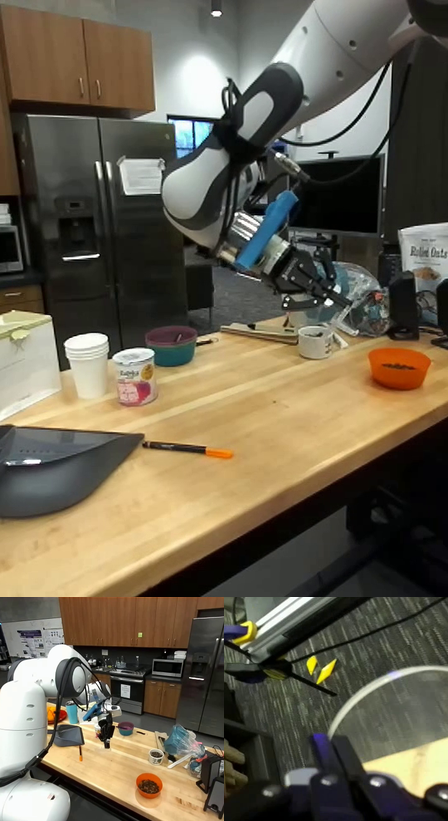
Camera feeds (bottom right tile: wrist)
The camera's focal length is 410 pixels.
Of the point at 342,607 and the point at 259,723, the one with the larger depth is the point at 259,723.
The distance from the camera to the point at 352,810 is 0.106 m.
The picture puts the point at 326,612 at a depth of 0.523 m.
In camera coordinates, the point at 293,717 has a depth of 1.841 m.
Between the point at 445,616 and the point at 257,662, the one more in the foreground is the point at 257,662.
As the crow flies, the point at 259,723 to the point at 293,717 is 0.237 m.
